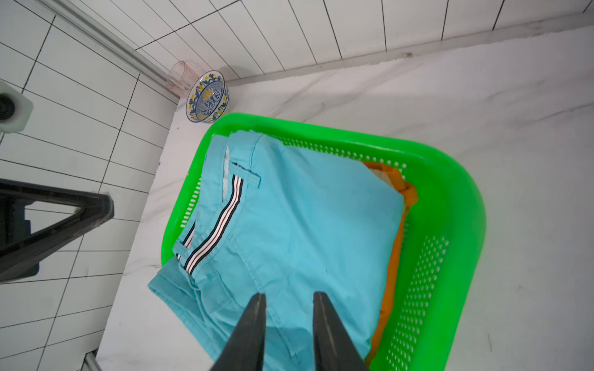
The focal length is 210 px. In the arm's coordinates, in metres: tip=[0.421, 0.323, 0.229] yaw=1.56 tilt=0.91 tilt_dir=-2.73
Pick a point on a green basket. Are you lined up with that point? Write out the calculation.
Green basket: at (444, 226)
Going straight down, the gripper lands at: (350, 285)
Gap right in the picture ≈ 0.081 m
Gap up in the picture ≈ 0.047 m
Picture right, in the arm's axes = (cos(yaw), sin(yaw)) = (cos(1.56), sin(1.56)) = (0.011, 1.000)
Picture up, in the arm's axes = (-sin(yaw), cos(yaw)) = (-1.000, 0.011)
Move = gap right × picture right + gap up × picture up = 0.081 × (0.011, 1.000) + 0.047 × (-1.000, 0.011) = (-0.046, 0.082) m
Target = tip + move = (0.421, 0.323) + (-0.046, 0.082) = (0.375, 0.405) m
Distance to move = √((-0.046)² + 0.082²) = 0.094 m
Lined up (within 0.02 m)? 0.094 ≥ 0.02, so no
